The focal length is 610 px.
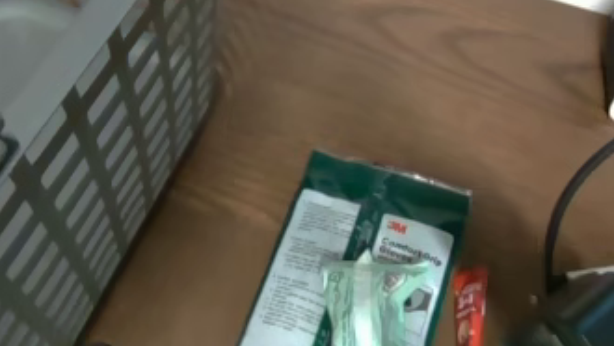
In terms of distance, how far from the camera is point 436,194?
19.93 inches

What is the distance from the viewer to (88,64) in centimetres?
23.3

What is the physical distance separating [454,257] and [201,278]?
199mm

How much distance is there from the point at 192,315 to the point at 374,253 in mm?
144

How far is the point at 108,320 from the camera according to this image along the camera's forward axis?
17.81 inches

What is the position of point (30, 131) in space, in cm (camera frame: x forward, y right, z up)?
(21.4, -9.4, 1.4)

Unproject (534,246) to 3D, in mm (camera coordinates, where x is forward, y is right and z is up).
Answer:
(498, 193, -62)

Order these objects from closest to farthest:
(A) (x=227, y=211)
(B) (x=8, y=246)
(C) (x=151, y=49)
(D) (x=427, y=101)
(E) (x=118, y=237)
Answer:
(B) (x=8, y=246), (C) (x=151, y=49), (E) (x=118, y=237), (A) (x=227, y=211), (D) (x=427, y=101)

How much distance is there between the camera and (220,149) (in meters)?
0.528

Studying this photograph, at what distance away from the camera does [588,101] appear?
578mm

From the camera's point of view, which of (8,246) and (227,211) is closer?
(8,246)

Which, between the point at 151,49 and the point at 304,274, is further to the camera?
the point at 304,274

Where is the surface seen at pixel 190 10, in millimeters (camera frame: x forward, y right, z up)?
(355, -66, 94)

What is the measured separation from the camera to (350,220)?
0.487 m

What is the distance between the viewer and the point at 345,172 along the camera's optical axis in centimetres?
51.6

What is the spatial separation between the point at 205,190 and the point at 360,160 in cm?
13.3

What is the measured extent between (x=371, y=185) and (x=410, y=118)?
0.088 meters

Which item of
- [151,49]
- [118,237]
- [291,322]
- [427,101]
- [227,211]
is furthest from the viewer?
[427,101]

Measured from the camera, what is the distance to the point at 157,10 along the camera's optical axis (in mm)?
303

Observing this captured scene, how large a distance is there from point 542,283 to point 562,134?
156mm

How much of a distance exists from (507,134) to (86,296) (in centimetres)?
38.0

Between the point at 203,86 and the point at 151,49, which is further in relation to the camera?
the point at 203,86

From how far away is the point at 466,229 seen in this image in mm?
502
